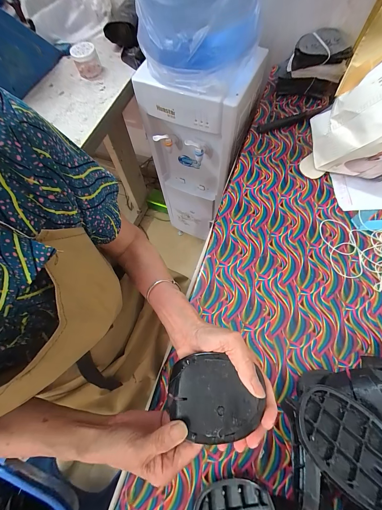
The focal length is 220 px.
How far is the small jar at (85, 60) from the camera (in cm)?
58.6
